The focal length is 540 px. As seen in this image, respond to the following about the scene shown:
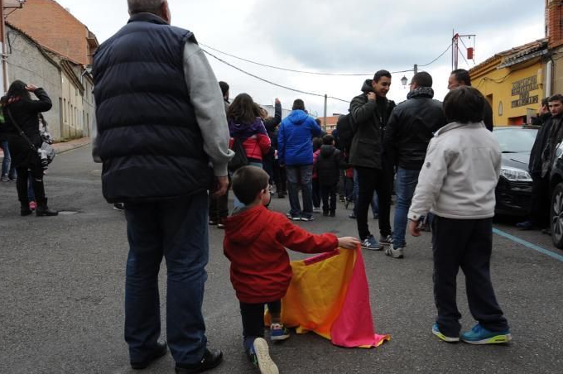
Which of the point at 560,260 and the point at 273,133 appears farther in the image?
the point at 273,133

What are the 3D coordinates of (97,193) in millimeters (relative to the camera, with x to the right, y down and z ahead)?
(-3449, 116, 9871)

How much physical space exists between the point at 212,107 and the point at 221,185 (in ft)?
1.46

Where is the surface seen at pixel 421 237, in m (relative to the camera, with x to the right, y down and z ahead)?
(1.74, 0.62, 6.82)

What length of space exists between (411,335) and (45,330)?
7.56 ft

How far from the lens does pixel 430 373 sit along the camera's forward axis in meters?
2.87

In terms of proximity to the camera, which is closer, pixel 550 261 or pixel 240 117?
pixel 550 261

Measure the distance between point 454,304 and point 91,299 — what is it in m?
2.56

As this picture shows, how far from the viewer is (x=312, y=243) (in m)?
3.00

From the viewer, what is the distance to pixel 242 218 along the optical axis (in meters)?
2.98

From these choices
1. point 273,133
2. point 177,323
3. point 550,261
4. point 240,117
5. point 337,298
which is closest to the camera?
point 177,323

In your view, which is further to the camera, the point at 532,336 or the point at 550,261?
the point at 550,261

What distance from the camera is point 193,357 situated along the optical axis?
108 inches

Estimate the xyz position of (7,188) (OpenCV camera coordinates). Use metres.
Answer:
(-5.11, 0.02, 9.72)

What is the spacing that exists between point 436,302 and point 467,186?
0.74 meters

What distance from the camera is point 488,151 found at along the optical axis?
334cm

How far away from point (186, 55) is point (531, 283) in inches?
142

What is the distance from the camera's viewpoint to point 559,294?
14.4ft

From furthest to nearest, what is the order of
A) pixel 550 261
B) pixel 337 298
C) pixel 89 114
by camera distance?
pixel 89 114
pixel 550 261
pixel 337 298

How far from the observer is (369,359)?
304cm

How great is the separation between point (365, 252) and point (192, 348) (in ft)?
11.1

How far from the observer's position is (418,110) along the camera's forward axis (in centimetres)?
551

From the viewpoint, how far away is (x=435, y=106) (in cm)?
551
